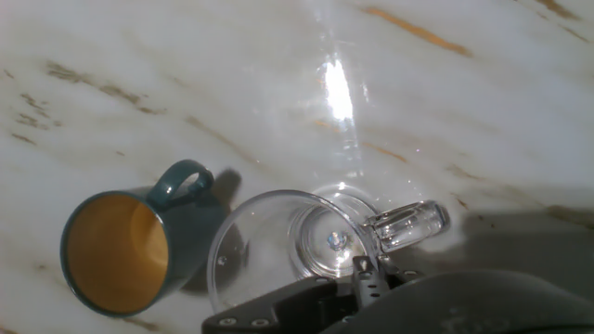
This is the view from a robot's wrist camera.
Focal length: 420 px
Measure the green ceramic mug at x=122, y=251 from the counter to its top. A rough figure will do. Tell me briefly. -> As it sits, the green ceramic mug at x=122, y=251 is 106 mm tall.
